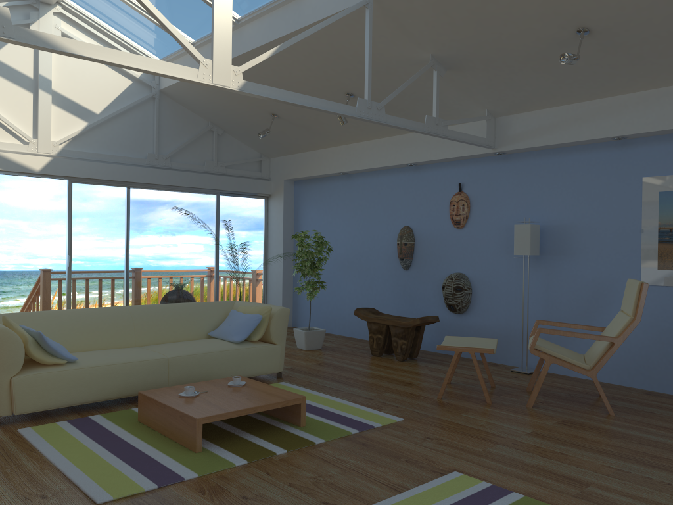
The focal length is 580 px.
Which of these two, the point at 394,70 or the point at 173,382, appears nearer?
the point at 173,382

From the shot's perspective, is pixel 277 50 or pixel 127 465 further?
pixel 277 50

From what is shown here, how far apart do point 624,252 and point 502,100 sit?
181 centimetres

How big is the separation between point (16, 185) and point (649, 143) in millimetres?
12105

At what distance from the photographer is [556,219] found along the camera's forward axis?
18.6 feet

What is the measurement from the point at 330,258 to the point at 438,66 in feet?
11.5

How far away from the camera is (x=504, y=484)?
2972 millimetres

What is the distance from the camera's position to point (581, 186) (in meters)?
5.50

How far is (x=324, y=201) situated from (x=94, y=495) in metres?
5.91

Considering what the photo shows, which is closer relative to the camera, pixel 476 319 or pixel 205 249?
pixel 476 319

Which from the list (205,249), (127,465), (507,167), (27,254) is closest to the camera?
(127,465)

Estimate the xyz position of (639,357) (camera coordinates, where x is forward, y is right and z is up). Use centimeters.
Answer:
(510, 265, -92)

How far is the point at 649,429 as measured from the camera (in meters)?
3.92

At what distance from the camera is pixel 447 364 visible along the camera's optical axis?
6.06 meters

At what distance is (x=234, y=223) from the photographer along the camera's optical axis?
8.59m

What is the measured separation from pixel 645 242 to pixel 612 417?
5.54 ft

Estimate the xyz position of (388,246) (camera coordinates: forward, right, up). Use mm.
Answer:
(7337, 658, 70)

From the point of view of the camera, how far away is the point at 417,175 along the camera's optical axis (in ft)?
23.0

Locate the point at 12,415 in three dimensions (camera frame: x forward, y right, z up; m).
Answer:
(4.05, -2.25, -1.13)

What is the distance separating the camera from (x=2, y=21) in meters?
2.98

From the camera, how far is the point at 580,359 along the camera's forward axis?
4687 mm

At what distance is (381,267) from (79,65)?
4.46 meters

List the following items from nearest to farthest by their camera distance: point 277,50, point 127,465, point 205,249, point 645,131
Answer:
point 127,465 → point 277,50 → point 645,131 → point 205,249
